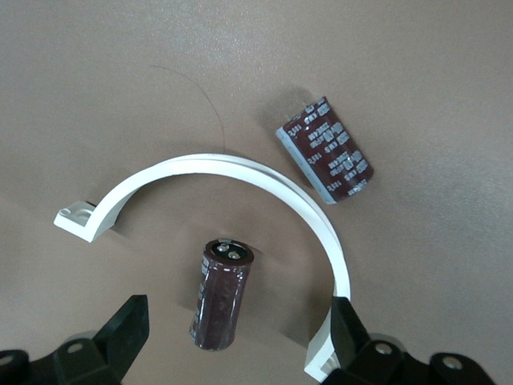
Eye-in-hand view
how long the dark brown electrolytic capacitor at [221, 295] in real life
Roughly is fine. -> 7 cm
Does the dark brown electrolytic capacitor at [221, 295] measure less than 5 cm from side to side? Reply YES or NO. -> YES
